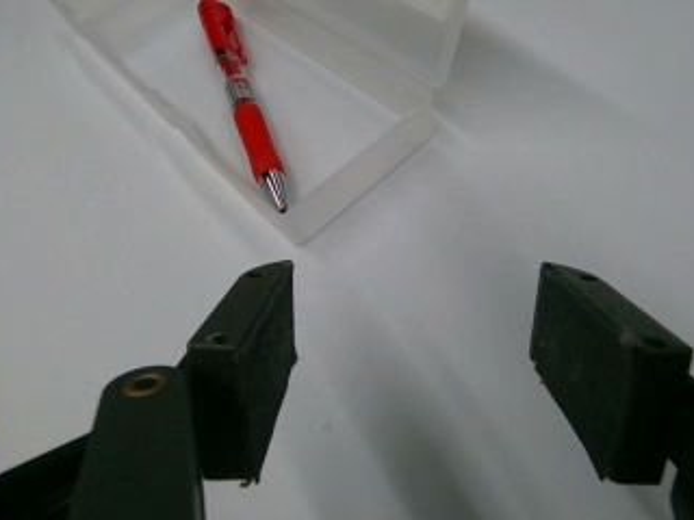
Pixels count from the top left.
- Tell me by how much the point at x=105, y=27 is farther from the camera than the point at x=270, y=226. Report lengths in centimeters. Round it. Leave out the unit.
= 9
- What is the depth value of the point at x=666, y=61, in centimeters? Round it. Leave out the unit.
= 17
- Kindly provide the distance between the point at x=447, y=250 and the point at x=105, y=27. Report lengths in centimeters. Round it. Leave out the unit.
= 23
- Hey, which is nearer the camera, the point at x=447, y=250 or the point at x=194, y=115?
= point at x=447, y=250
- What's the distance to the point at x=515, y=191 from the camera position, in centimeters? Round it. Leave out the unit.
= 16
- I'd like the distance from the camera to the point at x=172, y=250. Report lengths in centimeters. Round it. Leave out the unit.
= 18
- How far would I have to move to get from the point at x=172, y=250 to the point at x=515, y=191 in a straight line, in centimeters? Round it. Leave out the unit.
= 13
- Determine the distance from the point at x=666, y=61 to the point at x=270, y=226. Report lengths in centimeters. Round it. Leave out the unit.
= 16
